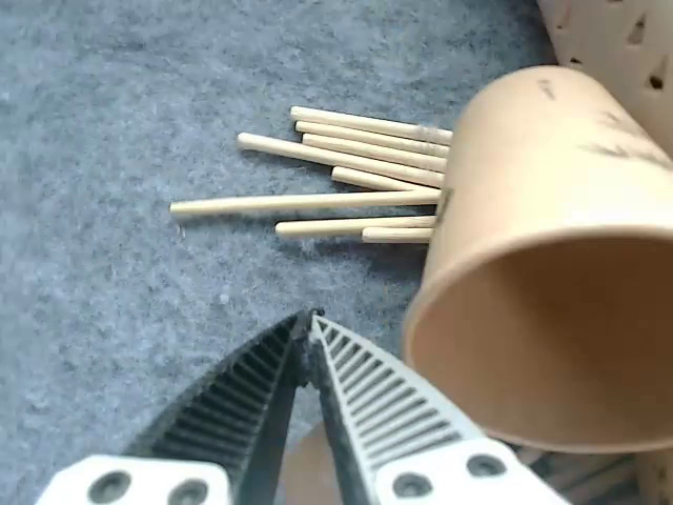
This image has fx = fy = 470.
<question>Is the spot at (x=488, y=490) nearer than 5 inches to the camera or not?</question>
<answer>Yes.</answer>
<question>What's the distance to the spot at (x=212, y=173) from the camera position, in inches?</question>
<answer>Its depth is about 7.4 inches.</answer>
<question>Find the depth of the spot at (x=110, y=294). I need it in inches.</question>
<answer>The camera is 6.9 inches from the spot at (x=110, y=294).</answer>
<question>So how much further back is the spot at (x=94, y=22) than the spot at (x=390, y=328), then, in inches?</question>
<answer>1.5 inches.</answer>
